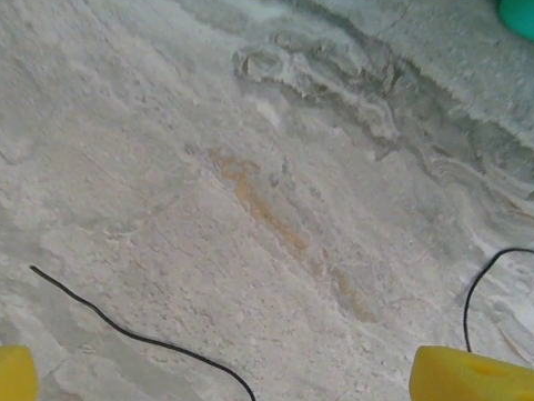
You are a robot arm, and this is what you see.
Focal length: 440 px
**Question:** In the image, to point at the teal basket at (533,3), up or down for the end effector?
**Answer:** up

**Question:** is the teal basket at (533,3) on the gripper's right side
Answer yes or no.
**Answer:** yes

**Question:** how far till the fingertips are even with the teal basket at (533,3)
Report lengths in metres.
**Answer:** 0.207 m

